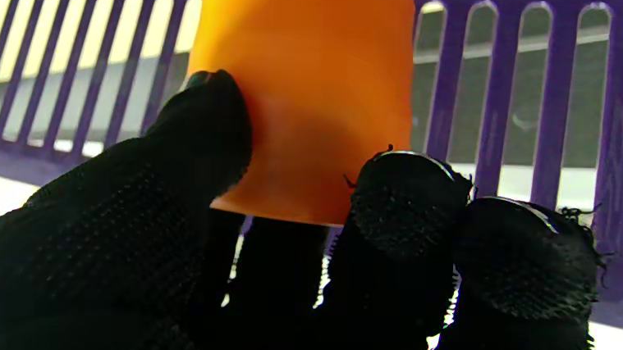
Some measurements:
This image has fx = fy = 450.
> Now determine: the cup at [311, 49] or the surface at [423, 43], which is farther from the camera?
A. the cup at [311, 49] B. the surface at [423, 43]
B
> Estimate how far from the lens the surface at [620, 196] is.
A. 0.019m B. 0.190m C. 0.040m D. 0.087m
B
> Camera-to-surface at [405, 45] range?
A. 0.135m B. 0.392m C. 0.668m D. 0.230m
A
> Distance of the surface at [242, 165] from the lens?
A. 0.109m B. 0.153m C. 0.077m D. 0.055m
A
> I need to know which of the surface at [53, 6] and the surface at [376, 81] is farther from the camera.
A. the surface at [53, 6] B. the surface at [376, 81]
A
> At what distance from the camera does the surface at [606, 207] appear?
A. 0.605m B. 0.340m C. 0.191m D. 0.108m
C
> Say how far the surface at [620, 196] is from the surface at [405, 45].
A. 0.060m B. 0.391m C. 0.112m D. 0.209m
C
